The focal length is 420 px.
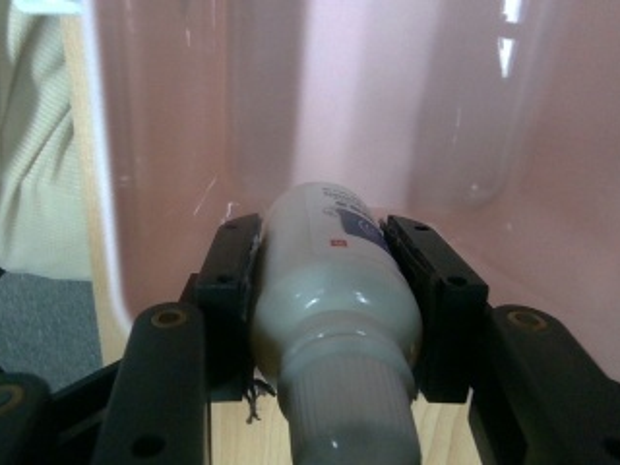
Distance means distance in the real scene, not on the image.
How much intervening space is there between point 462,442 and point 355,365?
0.283 m

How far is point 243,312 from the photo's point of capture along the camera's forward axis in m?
0.076

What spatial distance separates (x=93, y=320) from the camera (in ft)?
3.185

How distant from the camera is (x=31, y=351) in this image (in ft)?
3.295

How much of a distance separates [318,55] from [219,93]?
0.161ft

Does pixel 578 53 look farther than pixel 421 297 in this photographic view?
Yes

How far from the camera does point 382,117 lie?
205mm

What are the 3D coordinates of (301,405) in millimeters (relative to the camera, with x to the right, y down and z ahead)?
(-1, 25, 62)

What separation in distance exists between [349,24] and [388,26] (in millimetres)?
17

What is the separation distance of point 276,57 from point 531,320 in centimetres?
16.2

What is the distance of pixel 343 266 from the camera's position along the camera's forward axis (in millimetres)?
76

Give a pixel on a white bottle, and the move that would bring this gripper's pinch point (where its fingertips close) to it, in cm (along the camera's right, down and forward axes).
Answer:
(336, 291), offset (0.4, 0.4, -3.9)

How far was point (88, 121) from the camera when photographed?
205 millimetres

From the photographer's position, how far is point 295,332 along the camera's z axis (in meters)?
0.071

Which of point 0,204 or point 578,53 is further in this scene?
point 0,204

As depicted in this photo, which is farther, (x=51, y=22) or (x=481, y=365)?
(x=51, y=22)

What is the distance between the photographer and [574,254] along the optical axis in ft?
0.562

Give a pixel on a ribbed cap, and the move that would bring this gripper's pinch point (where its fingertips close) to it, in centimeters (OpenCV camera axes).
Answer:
(345,411), offset (0.4, 1.8, -5.4)

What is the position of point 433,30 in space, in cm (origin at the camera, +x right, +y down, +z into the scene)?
(5.4, -9.0, 19.0)
